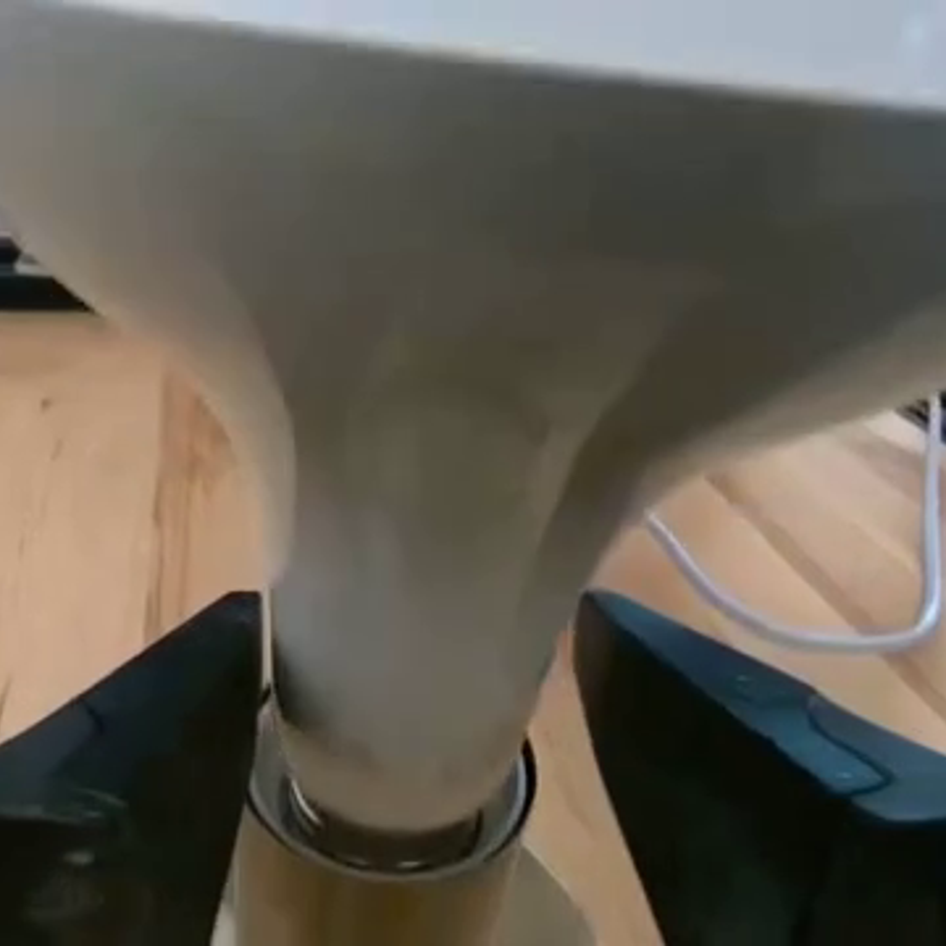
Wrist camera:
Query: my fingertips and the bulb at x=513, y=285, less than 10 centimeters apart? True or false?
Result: true
